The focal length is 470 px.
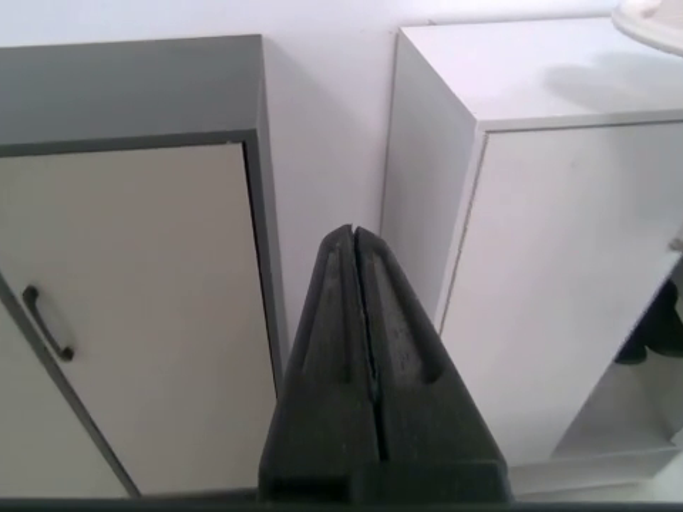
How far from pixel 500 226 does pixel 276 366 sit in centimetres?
31.2

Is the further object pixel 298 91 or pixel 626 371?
pixel 626 371

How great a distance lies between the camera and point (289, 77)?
25.01 inches

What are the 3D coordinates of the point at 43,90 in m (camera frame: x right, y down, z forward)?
(-0.300, -0.167, 0.446)

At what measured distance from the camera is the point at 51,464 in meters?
0.662

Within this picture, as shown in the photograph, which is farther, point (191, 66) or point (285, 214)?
point (285, 214)

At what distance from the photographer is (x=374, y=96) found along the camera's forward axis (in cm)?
66.7

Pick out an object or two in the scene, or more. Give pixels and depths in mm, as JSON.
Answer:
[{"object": "white cabinet", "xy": [531, 86], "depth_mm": 449}]

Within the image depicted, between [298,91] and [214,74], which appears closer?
[214,74]

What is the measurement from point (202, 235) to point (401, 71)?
0.351 metres

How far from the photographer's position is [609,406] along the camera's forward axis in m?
0.922

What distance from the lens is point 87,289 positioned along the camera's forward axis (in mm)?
457

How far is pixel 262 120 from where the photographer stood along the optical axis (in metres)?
0.479

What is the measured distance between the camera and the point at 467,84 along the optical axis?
0.450m

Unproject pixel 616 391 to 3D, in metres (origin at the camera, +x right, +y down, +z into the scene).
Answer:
(0.551, 0.273, 0.942)

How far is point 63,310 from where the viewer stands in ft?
1.546

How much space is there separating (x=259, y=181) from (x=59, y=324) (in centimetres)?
28.6

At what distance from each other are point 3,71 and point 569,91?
1.927ft
